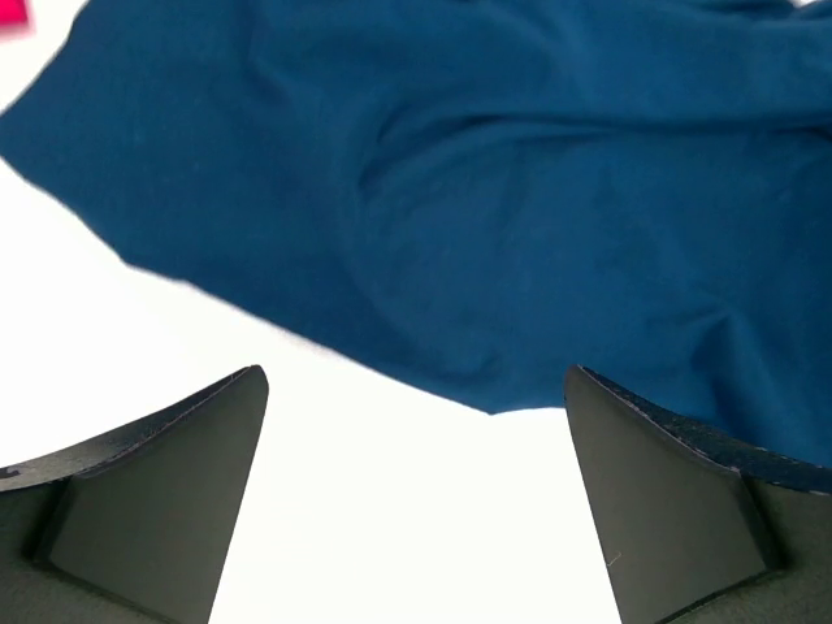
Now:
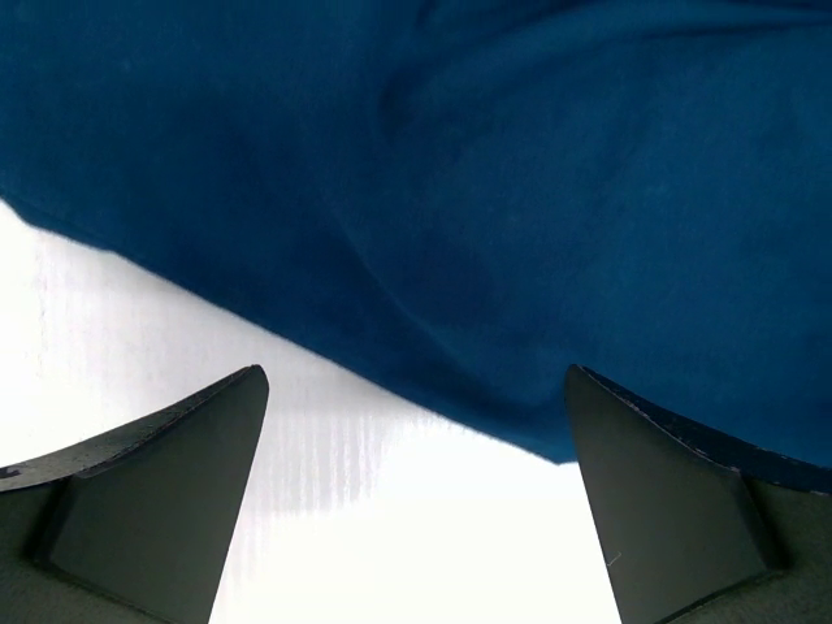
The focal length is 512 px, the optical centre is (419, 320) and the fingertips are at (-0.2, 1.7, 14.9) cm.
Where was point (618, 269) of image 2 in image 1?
[518, 282]
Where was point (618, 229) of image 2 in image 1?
[515, 256]
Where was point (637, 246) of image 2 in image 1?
[528, 266]
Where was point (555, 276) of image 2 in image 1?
[478, 287]
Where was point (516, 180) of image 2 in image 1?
[447, 228]
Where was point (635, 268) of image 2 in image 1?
[529, 280]
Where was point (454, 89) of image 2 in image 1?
[404, 175]
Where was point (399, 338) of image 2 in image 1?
[378, 332]
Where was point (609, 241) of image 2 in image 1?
[510, 264]
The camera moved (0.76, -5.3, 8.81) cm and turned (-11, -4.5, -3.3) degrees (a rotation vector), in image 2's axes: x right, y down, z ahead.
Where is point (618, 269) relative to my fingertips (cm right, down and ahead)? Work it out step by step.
In image 1: (518, 282)
Lens distortion: small
With the camera's turn undone = (518, 282) rotated by (11, 4.5, 3.3) degrees = (570, 186)
Disparity in y = 186 − 269 = -83 px
Pixels from centre = 186 − 320 = -134 px
Depth = (focal length × move down − pixels from centre × move ahead) / disparity = (512 × (-5.3) − (-134) × 8.81) / (-83) = (-2713.6 − (-1180.54)) / (-83) = -1533.06 / (-83) = 18.5 cm
Right of the camera = (x − centre x) × depth / focal length = (618 − 419) × 18.5 / 512 = 7.2 cm
Down from the camera = (y − centre y) × depth / focal length = (269 − 320) × 18.5 / 512 = -1.8 cm
From the fingertips = (right, down, depth) − fingertips = (7.2, -1.8, 18.5) − (-0.2, 1.7, 14.9) = (7.4, -3.5, 3.6) cm
Would closing now pinch that exact spot? no
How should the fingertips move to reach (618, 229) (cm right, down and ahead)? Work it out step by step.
In image 1: (515, 256)
Lens distortion: small
With the camera's turn undone = (515, 256) rotated by (11, 4.5, 3.3) degrees = (569, 157)
Disparity in y = 157 − 229 = -72 px
Pixels from centre = 157 − 320 = -163 px
Depth = (focal length × move down − pixels from centre × move ahead) / disparity = (512 × (-5.3) − (-163) × 8.81) / (-72) = (-2713.6 − (-1436.03)) / (-72) = -1277.57 / (-72) = 17.7 cm
Right of the camera = (x − centre x) × depth / focal length = (618 − 419) × 17.7 / 512 = 6.9 cm
Down from the camera = (y − centre y) × depth / focal length = (229 − 320) × 17.7 / 512 = -3.1 cm
From the fingertips = (right, down, depth) − fingertips = (6.9, -3.1, 17.7) − (-0.2, 1.7, 14.9) = (7.1, -4.8, 2.8) cm
Would closing now pinch that exact spot? no
